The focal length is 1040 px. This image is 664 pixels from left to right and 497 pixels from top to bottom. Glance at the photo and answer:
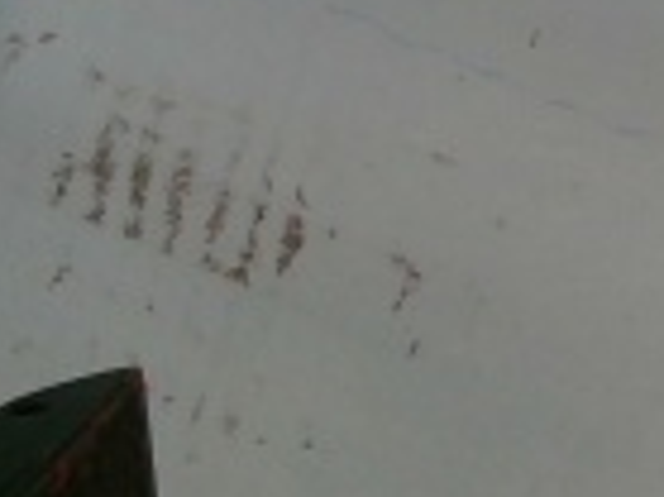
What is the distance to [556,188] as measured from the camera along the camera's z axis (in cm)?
27.6

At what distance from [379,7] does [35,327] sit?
5.37 inches

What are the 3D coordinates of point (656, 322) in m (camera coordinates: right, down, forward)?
(0.088, 0.020, 0.271)

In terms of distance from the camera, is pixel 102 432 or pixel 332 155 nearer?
pixel 102 432

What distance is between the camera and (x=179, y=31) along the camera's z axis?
0.304 m

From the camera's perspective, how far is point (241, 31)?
0.299 metres

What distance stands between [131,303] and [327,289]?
0.058 meters

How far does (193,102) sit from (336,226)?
5.3 centimetres

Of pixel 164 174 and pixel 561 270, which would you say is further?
pixel 164 174

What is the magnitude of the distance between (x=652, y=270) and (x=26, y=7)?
0.189m

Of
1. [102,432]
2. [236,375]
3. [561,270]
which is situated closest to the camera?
[102,432]

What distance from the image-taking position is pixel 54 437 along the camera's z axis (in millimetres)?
85

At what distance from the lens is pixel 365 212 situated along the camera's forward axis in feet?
0.957

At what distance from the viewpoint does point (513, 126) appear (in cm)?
27.9

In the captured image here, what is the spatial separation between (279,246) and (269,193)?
0.015 metres

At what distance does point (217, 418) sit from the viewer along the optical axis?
0.308 m

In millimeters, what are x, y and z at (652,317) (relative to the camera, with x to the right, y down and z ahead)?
(86, 18, 271)

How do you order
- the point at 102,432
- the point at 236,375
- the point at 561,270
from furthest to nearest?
the point at 236,375 → the point at 561,270 → the point at 102,432

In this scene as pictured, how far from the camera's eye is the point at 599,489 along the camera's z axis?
10.95 inches

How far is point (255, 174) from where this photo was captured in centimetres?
30.0

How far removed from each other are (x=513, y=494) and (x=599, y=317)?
0.056 meters

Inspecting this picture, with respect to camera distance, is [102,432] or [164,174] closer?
[102,432]

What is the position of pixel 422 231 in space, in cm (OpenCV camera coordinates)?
(2.6, -0.4, 28.7)
